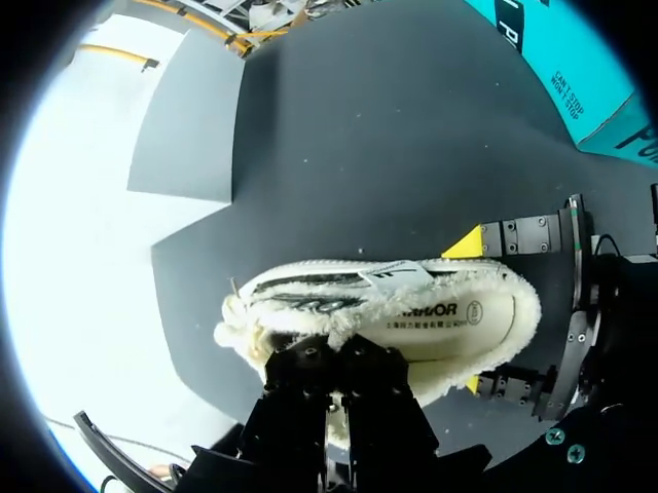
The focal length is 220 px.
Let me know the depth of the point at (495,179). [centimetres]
13.2 cm

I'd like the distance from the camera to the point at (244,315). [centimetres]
15.2 cm

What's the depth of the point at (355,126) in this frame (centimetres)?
17.9 cm

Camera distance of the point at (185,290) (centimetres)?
30.6 cm

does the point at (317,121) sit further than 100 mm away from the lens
Yes

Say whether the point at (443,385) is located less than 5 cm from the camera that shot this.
No

